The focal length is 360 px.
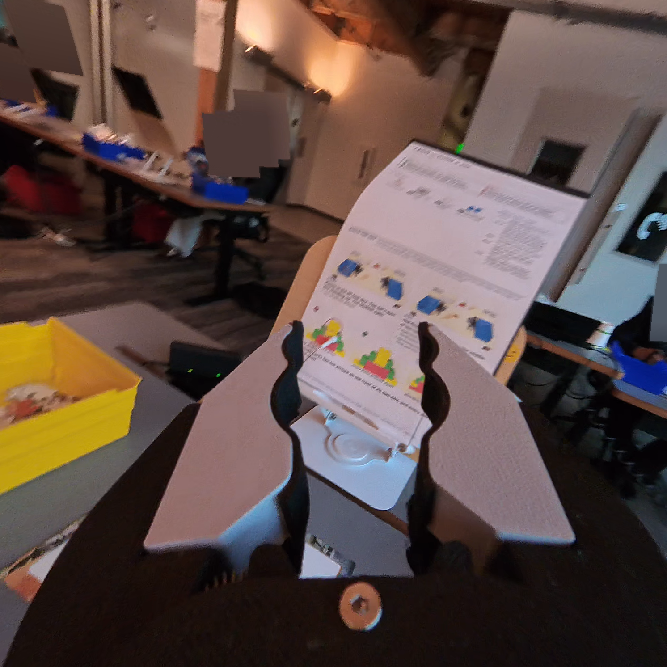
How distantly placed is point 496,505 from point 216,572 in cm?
5.1

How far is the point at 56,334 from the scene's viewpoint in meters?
0.602

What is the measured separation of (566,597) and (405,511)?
55.3 cm

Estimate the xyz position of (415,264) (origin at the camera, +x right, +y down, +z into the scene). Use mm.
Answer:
(116, -94, 492)

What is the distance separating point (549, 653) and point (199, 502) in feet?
0.198

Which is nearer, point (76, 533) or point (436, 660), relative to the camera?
point (436, 660)

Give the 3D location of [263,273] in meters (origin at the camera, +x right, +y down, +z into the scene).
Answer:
(-0.625, -0.560, 3.513)

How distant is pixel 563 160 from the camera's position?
11.743 ft

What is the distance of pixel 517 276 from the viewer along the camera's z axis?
0.437 meters

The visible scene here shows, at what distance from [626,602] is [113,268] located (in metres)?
3.280

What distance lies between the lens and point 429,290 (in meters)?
0.478

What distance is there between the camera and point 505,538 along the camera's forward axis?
0.058 meters

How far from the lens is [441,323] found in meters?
0.467

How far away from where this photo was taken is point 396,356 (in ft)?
1.612

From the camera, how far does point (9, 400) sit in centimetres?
56.6

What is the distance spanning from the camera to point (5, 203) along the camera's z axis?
348.8 cm

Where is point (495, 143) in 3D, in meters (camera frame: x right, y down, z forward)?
(1.815, -2.087, 3.941)

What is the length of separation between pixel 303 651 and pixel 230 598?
0.013 meters

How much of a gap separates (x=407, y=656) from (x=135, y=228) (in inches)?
156.42
